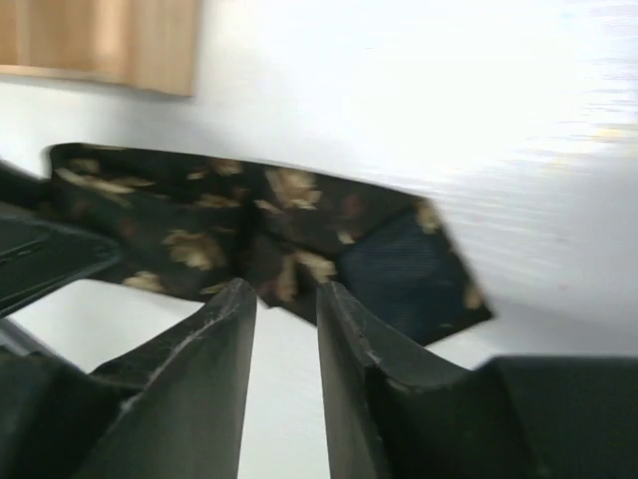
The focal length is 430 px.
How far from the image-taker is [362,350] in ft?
0.278

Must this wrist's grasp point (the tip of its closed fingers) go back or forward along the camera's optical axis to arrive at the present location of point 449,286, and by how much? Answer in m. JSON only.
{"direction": "forward", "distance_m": 0.038}

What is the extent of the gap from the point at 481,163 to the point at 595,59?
0.049 m

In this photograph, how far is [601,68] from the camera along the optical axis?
0.498 feet

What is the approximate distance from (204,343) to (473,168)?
135mm

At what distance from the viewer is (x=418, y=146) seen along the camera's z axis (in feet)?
0.619

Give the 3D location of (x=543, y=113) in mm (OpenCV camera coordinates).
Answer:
(82, -46, 163)

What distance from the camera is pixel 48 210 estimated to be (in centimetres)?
21.8

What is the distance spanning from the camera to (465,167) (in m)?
0.179

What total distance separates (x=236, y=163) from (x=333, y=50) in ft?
0.257

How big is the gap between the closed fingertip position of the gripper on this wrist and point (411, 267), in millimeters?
69

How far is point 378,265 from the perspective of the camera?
0.656ft

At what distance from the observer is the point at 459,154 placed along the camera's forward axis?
0.180 m

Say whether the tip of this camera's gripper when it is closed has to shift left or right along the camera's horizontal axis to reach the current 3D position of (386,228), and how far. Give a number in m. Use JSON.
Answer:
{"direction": "right", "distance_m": 0.042}

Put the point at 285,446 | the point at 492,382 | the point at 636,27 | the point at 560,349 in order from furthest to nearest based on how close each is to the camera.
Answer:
1. the point at 285,446
2. the point at 560,349
3. the point at 636,27
4. the point at 492,382

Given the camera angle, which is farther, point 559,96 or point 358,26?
point 358,26

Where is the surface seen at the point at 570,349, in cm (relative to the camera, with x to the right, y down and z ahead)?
(9.5, 4.2, 16.7)

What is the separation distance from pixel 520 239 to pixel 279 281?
0.379 feet

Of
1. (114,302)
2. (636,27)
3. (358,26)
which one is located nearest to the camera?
(636,27)

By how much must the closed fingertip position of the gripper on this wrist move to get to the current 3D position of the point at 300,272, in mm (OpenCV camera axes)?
(2, -1, 71)

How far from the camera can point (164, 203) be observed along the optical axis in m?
0.204

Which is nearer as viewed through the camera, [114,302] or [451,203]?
[451,203]

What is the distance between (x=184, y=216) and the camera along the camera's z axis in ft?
0.679

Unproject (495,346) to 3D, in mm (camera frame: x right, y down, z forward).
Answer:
(73, 44, 182)

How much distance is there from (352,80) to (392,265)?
8.8 cm

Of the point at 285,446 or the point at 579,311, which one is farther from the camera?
the point at 285,446

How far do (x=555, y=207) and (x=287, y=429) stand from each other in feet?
0.600
